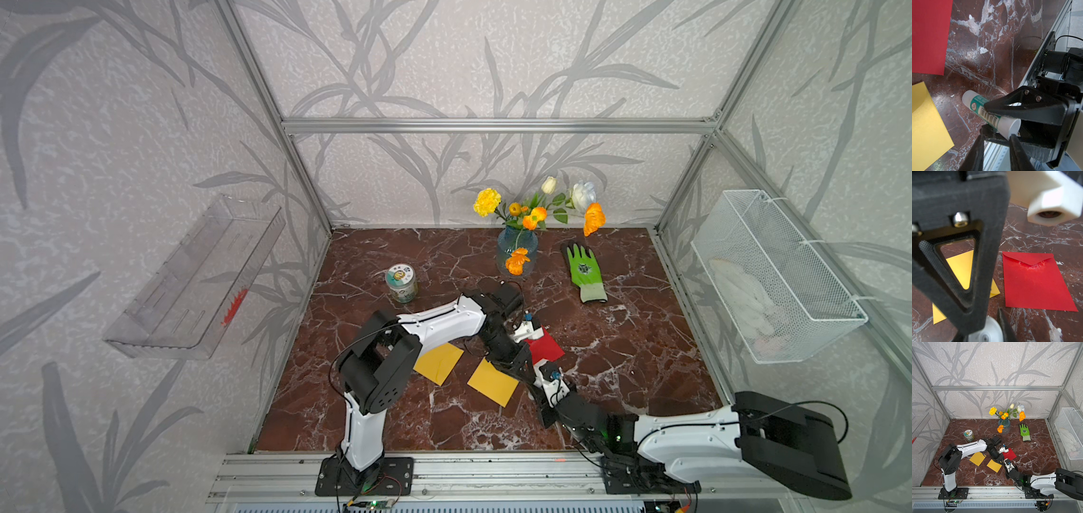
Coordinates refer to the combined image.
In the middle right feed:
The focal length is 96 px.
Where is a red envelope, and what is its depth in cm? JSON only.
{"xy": [1035, 283], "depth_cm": 17.3}
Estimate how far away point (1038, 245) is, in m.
0.235
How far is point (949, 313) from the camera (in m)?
0.055
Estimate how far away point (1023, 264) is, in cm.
19.8
